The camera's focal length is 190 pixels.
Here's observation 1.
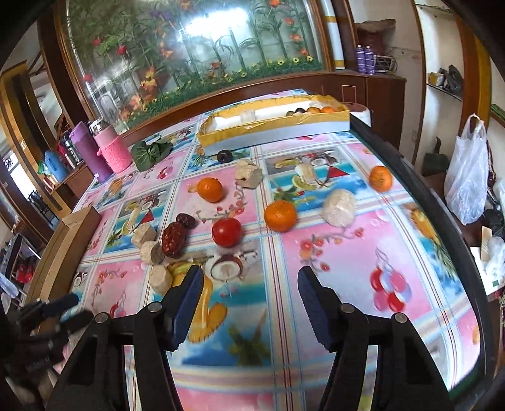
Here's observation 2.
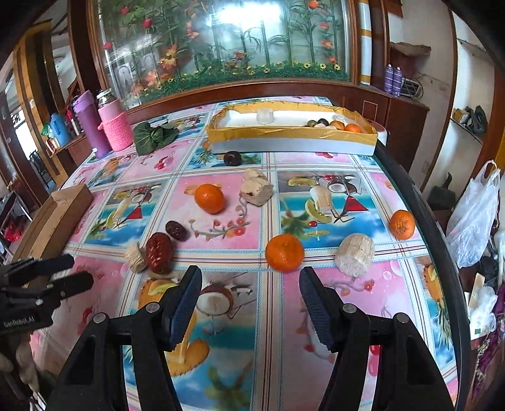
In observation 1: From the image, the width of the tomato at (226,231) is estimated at 3.4 centimeters.
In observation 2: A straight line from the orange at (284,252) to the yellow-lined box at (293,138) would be 20.0 centimeters long.
